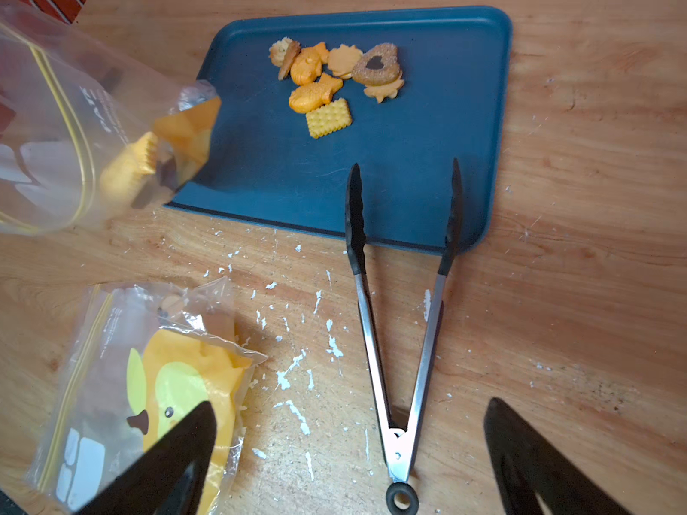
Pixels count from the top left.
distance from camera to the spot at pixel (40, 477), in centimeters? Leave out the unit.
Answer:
29.4
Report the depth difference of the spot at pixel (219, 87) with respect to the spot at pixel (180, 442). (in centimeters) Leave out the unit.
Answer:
30.9
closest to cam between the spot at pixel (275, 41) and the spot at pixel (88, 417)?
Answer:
spot at pixel (88, 417)
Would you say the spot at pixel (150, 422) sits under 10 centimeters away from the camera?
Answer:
no
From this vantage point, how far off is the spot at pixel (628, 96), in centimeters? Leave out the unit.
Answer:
25.7
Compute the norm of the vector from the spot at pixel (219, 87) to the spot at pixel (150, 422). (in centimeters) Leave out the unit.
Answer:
36.8
